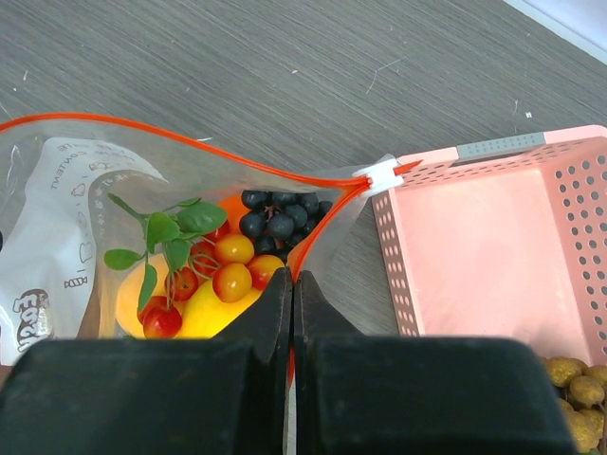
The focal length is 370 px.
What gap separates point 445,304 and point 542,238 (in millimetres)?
127

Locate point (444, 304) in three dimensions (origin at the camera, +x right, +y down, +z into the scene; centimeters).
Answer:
(14.6, 7.3, 37.0)

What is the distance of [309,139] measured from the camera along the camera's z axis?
1.260 feet

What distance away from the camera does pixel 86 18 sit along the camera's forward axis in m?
0.382

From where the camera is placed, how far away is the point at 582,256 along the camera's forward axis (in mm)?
362

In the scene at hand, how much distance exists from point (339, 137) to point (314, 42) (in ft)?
0.360

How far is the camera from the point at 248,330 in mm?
85

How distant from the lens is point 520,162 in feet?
1.172

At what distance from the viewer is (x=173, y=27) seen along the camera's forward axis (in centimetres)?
38.8

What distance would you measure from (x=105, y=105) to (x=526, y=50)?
0.461 m

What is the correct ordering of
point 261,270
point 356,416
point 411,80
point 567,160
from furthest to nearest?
point 411,80, point 567,160, point 261,270, point 356,416

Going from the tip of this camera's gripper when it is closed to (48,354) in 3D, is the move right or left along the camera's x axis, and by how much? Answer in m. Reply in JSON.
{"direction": "left", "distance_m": 0.021}

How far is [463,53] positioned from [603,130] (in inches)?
6.51

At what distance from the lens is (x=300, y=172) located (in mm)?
379

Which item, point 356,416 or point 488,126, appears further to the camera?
point 488,126

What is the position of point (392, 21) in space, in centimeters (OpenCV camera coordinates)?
(10.4, -23.3, 40.8)

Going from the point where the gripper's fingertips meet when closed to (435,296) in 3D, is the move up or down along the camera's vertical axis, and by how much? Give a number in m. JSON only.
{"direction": "down", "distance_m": 0.047}

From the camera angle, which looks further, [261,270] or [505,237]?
[505,237]

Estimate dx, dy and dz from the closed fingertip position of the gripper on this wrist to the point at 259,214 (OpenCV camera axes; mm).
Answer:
(-25, -30, 115)

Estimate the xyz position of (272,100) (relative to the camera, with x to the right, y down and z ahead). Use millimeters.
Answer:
(-27, -136, 386)

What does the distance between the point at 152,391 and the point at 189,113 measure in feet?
1.262

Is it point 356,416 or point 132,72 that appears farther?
point 132,72

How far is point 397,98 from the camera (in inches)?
15.64

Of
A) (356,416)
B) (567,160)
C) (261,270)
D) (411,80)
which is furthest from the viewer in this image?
(411,80)

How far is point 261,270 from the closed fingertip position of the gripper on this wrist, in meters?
0.106

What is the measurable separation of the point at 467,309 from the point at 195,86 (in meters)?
0.357

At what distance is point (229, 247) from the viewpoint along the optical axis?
249 millimetres
